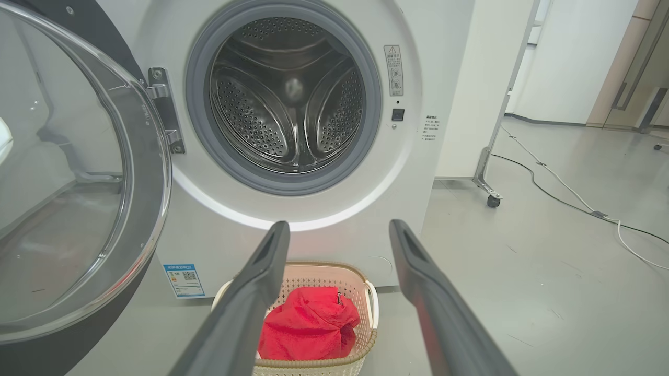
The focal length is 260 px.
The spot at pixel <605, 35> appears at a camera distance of 2434 millimetres.
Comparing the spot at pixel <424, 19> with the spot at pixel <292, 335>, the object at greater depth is the spot at pixel <292, 335>.
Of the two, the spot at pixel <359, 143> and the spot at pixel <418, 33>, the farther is the spot at pixel <359, 143>.
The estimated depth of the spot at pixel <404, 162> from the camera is 480 millimetres.
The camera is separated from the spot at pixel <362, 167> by 498 millimetres.
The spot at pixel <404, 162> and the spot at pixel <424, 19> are 227 millimetres apart.
